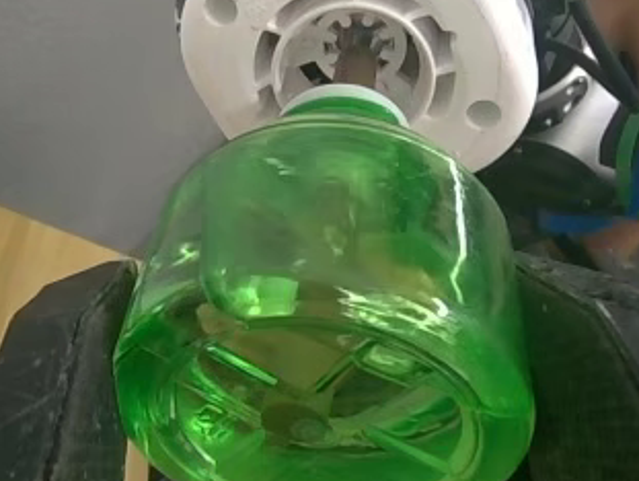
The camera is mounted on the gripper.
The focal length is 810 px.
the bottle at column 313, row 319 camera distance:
79 mm
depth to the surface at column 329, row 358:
83 mm
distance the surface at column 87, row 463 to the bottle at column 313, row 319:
25 mm
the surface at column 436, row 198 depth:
89 mm
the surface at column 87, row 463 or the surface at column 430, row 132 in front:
the surface at column 87, row 463
